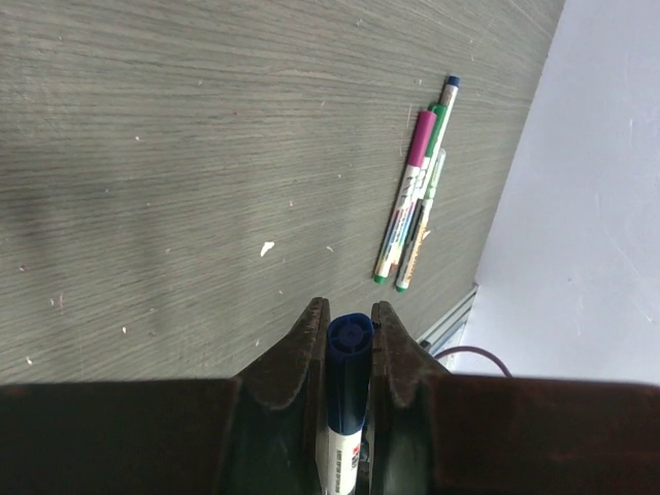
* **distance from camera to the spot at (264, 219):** 23.1 cm
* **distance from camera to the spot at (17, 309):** 14.7 cm
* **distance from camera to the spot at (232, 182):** 20.3 cm
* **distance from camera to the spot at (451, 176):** 43.8 cm
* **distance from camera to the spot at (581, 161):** 59.7 cm
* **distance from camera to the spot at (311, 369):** 8.2 cm
